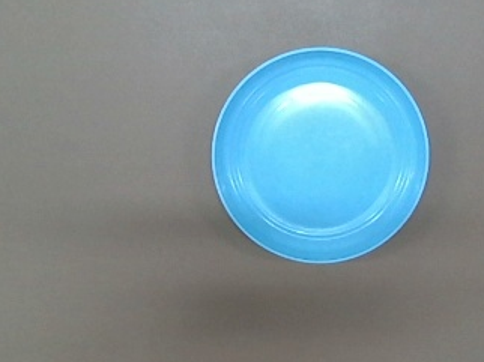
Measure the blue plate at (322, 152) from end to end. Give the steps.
True size ≈ 19.7 cm
Edges: (212, 155), (429, 155)
Size in pixels = 429 - 212 = 217 px
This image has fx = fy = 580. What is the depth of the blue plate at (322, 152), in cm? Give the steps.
Distance = focal length × true size / size in pixels = 580 × 19.7 / 217 = 52.7 cm
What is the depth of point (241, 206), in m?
0.548
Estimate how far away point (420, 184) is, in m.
0.535
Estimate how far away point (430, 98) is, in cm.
54.5
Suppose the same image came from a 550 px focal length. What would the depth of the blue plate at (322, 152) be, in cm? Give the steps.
Distance = focal length × true size / size in pixels = 550 × 19.7 / 217 = 49.9 cm
